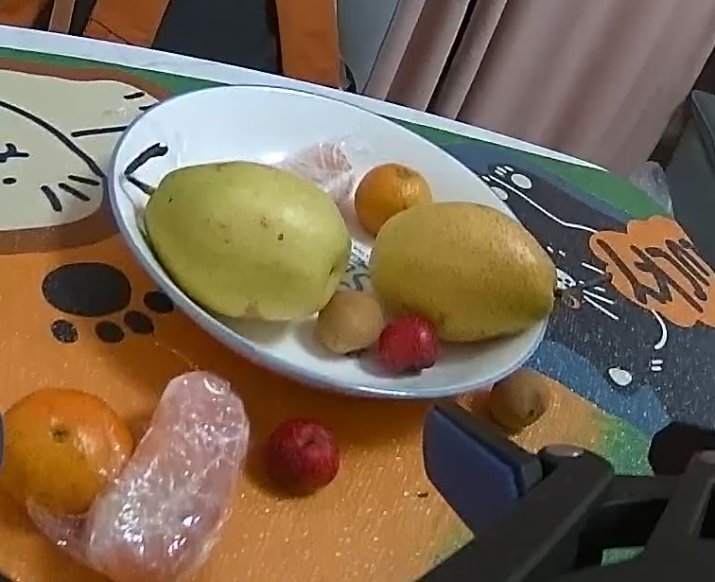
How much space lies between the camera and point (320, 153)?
36.6 centimetres

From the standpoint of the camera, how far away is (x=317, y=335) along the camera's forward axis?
0.287 metres

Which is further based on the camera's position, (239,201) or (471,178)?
(471,178)

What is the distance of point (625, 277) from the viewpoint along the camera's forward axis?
1.482 feet

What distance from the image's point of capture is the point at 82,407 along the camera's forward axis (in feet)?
0.633

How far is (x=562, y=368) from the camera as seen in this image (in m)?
0.355

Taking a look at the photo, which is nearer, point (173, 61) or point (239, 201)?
point (239, 201)

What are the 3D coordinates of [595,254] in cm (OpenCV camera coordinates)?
(16.4, -2.3, 46.1)

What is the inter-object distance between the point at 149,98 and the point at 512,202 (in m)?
0.245

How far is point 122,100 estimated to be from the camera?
0.385m

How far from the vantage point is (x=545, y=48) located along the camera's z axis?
5.537 feet

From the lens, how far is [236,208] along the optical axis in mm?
248

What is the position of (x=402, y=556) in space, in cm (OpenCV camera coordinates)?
(1.9, 9.5, 24.1)

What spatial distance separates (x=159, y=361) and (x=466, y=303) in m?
0.125

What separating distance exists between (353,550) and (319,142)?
0.224 metres

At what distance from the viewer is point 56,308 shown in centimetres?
26.0

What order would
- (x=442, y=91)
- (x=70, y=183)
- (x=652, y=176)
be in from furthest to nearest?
(x=652, y=176) > (x=442, y=91) > (x=70, y=183)

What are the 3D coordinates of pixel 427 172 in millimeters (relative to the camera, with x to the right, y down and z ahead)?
(39, -64, 383)

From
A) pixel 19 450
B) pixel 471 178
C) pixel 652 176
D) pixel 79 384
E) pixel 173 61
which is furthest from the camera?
pixel 652 176

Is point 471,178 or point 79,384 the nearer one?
point 79,384

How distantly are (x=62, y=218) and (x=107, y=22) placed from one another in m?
0.376

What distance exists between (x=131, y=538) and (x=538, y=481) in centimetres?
12.3

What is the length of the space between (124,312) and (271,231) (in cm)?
7.4
